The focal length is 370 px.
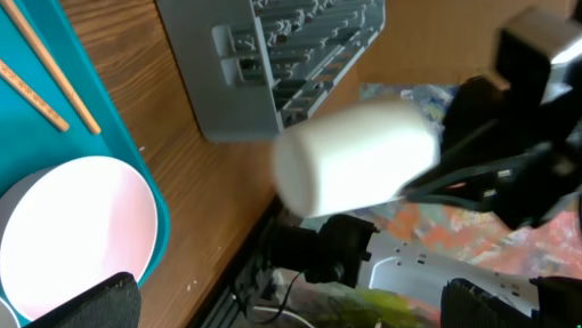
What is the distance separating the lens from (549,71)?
0.675 feet

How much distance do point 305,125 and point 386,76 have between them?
2.408ft

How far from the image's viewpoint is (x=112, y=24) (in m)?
0.320

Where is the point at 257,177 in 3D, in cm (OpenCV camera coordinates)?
(-5.0, 2.0, 54.9)

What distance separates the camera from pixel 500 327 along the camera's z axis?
7.0 cm

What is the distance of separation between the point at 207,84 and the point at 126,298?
0.326m

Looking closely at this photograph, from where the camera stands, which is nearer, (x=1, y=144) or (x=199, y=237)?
(x=1, y=144)

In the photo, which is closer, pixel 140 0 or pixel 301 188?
pixel 301 188

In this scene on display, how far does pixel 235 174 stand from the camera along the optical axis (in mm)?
501

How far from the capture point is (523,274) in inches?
42.12

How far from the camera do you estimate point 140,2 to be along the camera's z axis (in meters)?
0.345

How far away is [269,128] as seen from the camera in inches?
15.40

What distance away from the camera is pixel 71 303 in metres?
0.074

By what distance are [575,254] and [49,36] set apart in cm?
122.1

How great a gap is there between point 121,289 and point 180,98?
340mm

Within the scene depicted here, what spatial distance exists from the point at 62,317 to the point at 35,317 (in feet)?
0.726

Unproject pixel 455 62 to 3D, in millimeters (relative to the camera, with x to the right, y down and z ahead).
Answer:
(361, -223, 806)

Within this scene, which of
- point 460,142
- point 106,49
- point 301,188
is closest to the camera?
point 301,188

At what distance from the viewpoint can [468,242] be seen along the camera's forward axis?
3.636 ft

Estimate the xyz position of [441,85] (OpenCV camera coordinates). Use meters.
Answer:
(0.353, -0.185, 0.866)

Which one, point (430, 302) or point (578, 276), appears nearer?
point (430, 302)

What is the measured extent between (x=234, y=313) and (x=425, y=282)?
247 millimetres

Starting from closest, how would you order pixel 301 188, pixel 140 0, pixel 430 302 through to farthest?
pixel 301 188 < pixel 140 0 < pixel 430 302
